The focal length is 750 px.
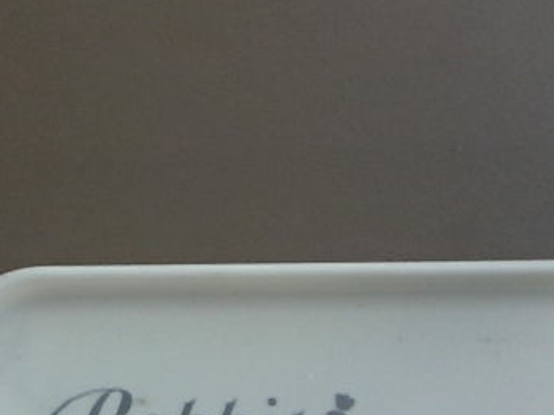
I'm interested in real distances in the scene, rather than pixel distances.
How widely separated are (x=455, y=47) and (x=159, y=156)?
0.291 feet

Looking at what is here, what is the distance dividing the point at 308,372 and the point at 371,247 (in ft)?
0.13

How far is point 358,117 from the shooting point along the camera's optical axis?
21.4cm

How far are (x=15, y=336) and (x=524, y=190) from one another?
14.8 cm

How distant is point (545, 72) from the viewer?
21.6 centimetres

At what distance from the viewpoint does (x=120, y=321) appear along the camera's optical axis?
8.24 inches

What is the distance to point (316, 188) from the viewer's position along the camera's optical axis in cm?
21.4

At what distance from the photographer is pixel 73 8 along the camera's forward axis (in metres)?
0.21

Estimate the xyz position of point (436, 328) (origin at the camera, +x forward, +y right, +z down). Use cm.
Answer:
(21.4, 4.3, 3.3)

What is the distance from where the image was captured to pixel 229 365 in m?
0.21

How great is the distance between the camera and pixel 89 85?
0.21 metres

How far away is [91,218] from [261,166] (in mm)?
51

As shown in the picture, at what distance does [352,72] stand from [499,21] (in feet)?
0.14

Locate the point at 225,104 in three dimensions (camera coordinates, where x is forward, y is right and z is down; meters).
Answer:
(0.212, -0.015, -0.029)

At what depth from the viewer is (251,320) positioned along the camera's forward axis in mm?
211

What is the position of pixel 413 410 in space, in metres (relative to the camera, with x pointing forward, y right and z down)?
(0.214, 0.037, 0.056)

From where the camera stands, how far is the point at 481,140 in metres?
0.22
